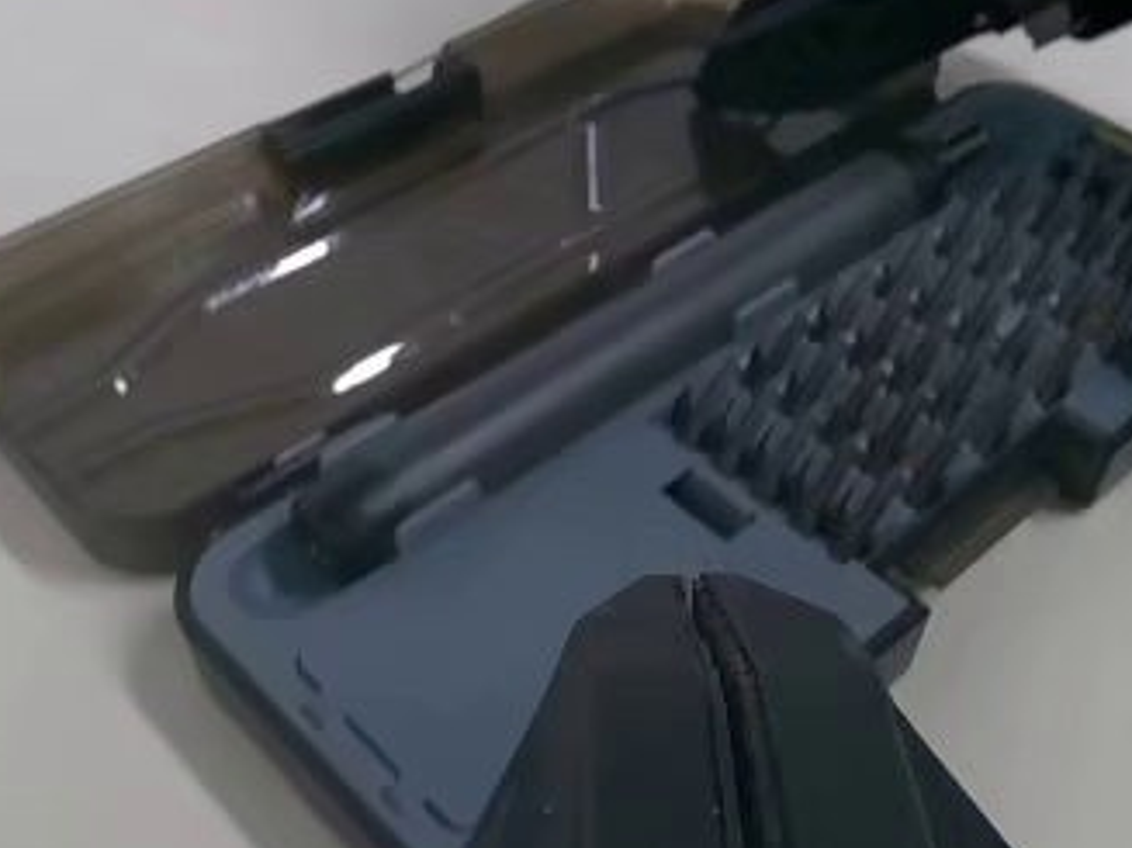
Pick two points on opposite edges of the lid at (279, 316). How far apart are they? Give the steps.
Real size ≈ 16.3 cm
Opposite edges: (0, 441), (711, 123)
Size in the image = sqrt((711 - 0)^2 + (441 - 123)^2) = 779 px
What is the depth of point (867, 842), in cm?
6.5
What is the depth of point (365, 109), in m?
0.29
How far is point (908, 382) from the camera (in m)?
0.23
